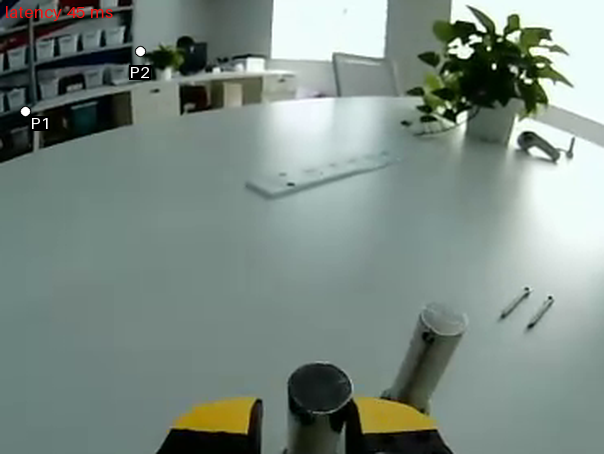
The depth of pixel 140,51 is 401.0 centimeters.
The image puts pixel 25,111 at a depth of 318.7 centimeters.
